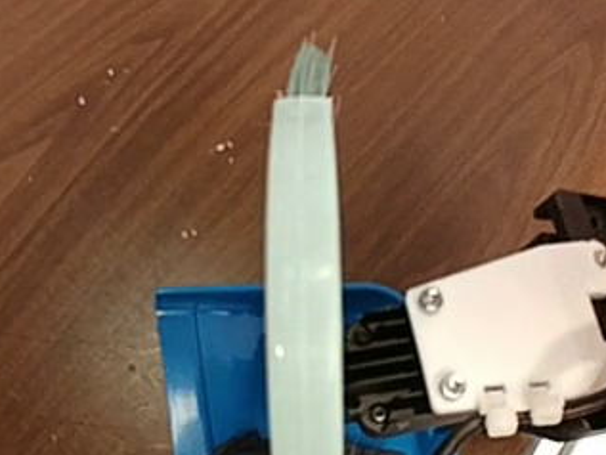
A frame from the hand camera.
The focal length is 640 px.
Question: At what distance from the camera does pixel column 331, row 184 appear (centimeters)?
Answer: Roughly 9.2 cm from the viewpoint.

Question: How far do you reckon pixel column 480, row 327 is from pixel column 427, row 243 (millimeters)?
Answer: It comes to 138 mm.

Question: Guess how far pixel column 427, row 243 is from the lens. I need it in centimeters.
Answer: Estimated at 30.7 cm.

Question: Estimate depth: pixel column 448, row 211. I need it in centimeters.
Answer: The depth is 31.7 cm.

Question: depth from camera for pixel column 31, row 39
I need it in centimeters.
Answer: Close to 31.8 cm.

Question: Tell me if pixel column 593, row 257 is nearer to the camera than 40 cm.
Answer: yes

